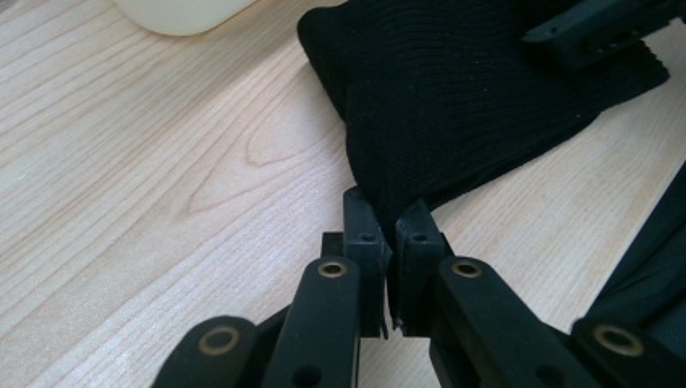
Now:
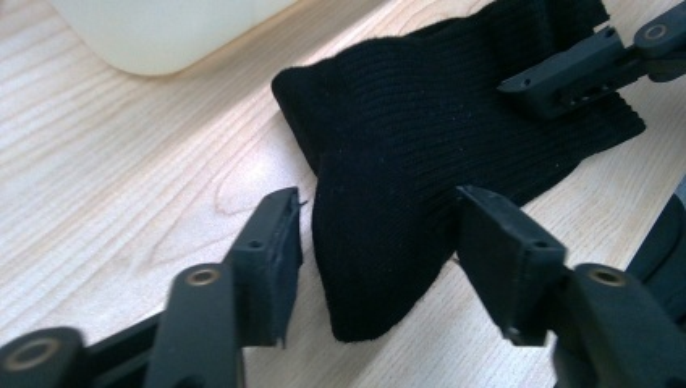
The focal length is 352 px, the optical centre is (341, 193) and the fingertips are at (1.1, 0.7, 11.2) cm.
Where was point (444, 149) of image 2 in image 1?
[469, 86]
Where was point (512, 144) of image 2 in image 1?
[534, 92]
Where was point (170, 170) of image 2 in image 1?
[202, 125]
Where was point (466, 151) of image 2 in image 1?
[490, 91]
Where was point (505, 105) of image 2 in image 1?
[527, 57]
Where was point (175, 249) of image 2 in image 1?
[211, 198]
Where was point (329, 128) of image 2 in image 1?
[356, 61]
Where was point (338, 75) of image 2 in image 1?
[365, 13]
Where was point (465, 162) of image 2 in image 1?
[490, 101]
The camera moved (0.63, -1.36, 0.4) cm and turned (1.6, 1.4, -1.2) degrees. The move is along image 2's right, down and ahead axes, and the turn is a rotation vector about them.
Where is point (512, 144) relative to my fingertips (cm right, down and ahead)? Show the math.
In image 1: (534, 92)
Lens distortion: small
Corrected for the turn = (534, 92) rotated by (-1.6, -1.4, 1.2) degrees = (524, 108)
Parallax in y = 108 - 144 = -36 px
Pixels from centre = 108 - 193 = -85 px
Depth = (focal length × move down - pixels from centre × move ahead) / parallax = (352 × (-1.36) - (-85) × 0.4) / (-36) = (-478.72 - (-34)) / (-36) = -444.72 / (-36) = 12.4 cm
Right of the camera = (x - centre x) × depth / focal length = (512 - 341) × 12.4 / 352 = 6.0 cm
Down from the camera = (y - centre y) × depth / focal length = (144 - 193) × 12.4 / 352 = -1.7 cm
From the fingertips = (right, down, depth) - fingertips = (6.0, -1.7, 12.4) - (1.1, 0.7, 11.2) = (4.9, -2.4, 1.2) cm
Is that point where the fingertips would close? no
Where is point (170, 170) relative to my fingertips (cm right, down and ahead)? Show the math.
In image 1: (202, 125)
Lens distortion: small
Corrected for the turn = (202, 125) rotated by (-1.6, -1.4, 1.2) degrees = (194, 132)
Parallax in y = 132 - 170 = -38 px
Pixels from centre = 132 - 193 = -61 px
Depth = (focal length × move down - pixels from centre × move ahead) / parallax = (352 × (-1.36) - (-61) × 0.4) / (-38) = (-478.72 - (-24.4)) / (-38) = -454.32 / (-38) = 12.0 cm
Right of the camera = (x - centre x) × depth / focal length = (170 - 341) × 12.0 / 352 = -5.8 cm
Down from the camera = (y - centre y) × depth / focal length = (170 - 193) × 12.0 / 352 = -0.8 cm
From the fingertips = (right, down, depth) - fingertips = (-5.8, -0.8, 12.0) - (1.1, 0.7, 11.2) = (-6.9, -1.5, 0.8) cm
Is that point where the fingertips would close? no
